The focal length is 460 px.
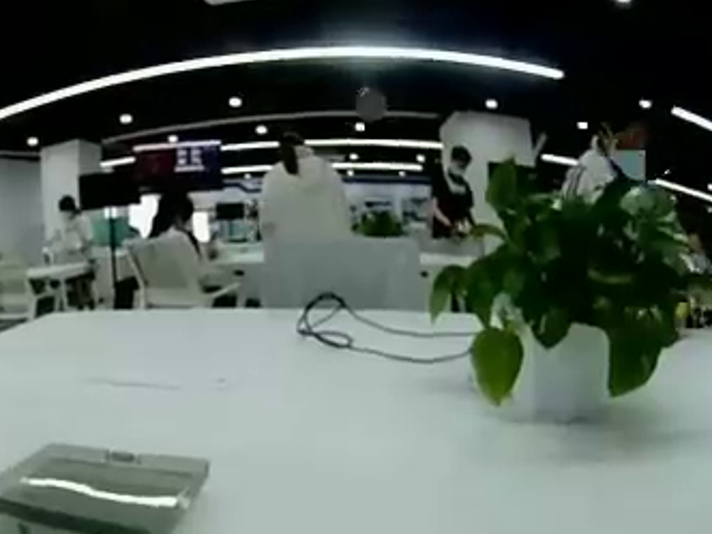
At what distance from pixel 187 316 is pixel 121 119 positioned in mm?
5200

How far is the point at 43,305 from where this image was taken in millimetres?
3112

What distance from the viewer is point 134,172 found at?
2688 mm

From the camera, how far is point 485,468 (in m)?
0.399

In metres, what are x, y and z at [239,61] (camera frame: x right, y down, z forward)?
(-0.923, -1.939, 3.809)

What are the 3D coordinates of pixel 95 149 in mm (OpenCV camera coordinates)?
(-3274, -1744, 5205)

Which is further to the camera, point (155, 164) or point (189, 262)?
point (155, 164)

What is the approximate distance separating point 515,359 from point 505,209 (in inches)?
8.10

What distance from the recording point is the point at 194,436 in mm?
431

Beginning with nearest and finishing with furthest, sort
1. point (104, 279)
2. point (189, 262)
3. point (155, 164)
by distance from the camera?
point (189, 262)
point (155, 164)
point (104, 279)

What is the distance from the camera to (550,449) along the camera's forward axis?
0.440m

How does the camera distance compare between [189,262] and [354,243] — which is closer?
[354,243]

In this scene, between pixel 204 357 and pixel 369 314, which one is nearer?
pixel 204 357

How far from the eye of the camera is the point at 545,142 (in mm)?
5272

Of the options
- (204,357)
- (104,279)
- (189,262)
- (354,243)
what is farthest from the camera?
(104,279)

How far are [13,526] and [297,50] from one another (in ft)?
13.645

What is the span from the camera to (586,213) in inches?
18.11

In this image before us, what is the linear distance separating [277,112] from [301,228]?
350.4 centimetres

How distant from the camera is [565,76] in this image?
395.1 centimetres

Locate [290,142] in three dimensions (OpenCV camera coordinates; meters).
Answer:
(-0.317, -0.676, 2.381)

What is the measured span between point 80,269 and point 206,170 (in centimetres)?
157.0

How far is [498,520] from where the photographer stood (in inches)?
12.32

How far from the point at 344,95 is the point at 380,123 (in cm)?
61.6
